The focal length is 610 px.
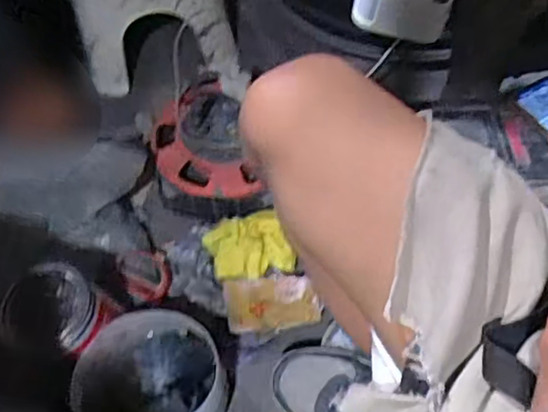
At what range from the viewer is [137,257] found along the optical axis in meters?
0.795

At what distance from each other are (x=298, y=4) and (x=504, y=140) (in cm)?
49.0

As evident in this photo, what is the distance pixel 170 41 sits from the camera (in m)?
0.934

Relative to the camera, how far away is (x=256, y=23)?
1073 millimetres

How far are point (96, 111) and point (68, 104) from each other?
0.203 feet

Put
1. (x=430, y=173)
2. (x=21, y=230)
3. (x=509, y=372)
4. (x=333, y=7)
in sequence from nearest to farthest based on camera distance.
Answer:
(x=509, y=372) < (x=430, y=173) < (x=21, y=230) < (x=333, y=7)

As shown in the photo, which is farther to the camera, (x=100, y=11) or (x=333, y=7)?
(x=333, y=7)

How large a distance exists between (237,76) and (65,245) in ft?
1.048

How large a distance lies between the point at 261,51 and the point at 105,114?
1.019 ft

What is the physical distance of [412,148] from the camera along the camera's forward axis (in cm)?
40.3

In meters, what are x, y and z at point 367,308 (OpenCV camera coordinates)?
(0.070, 0.077, 0.448)

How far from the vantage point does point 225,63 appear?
997 millimetres

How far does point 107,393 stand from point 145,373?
4.7 centimetres

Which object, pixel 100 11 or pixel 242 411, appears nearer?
pixel 242 411

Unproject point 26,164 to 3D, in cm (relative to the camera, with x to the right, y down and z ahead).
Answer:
(-32.1, -5.4, 81.7)

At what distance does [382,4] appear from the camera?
0.607 m

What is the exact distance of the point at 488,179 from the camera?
1.307 feet

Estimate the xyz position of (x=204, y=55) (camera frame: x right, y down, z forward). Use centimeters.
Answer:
(-10.8, -23.5, 97.5)

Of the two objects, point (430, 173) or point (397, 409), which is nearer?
point (430, 173)

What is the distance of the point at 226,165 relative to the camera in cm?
81.0

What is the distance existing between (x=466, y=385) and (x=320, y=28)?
2.610 feet

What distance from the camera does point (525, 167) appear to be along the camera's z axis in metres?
0.667

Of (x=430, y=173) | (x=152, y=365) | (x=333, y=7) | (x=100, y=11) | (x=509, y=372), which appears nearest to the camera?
(x=509, y=372)
